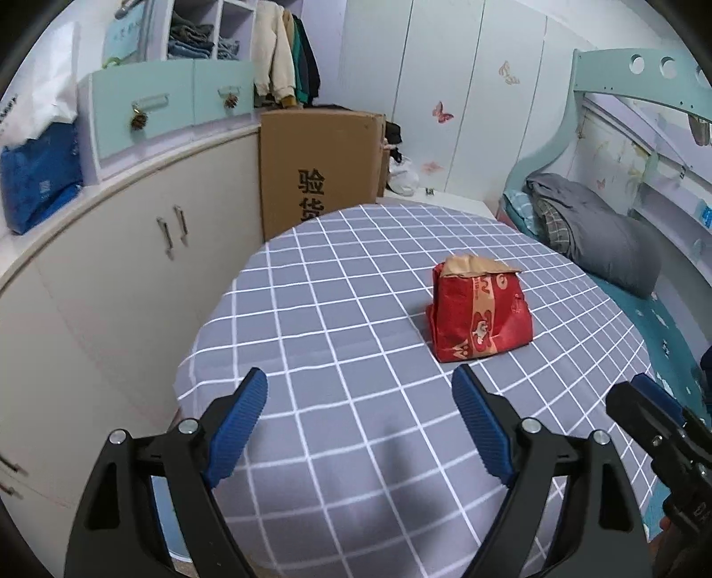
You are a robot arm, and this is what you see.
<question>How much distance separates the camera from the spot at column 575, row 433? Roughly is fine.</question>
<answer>The camera is 16 centimeters from the spot at column 575, row 433.</answer>
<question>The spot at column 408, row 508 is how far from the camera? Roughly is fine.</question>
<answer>Maybe 13 centimeters.</answer>
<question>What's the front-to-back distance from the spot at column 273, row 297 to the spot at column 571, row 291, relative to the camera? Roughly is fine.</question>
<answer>Roughly 7 centimeters.</answer>
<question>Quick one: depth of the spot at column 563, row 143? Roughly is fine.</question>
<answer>Its depth is about 113 centimeters.</answer>
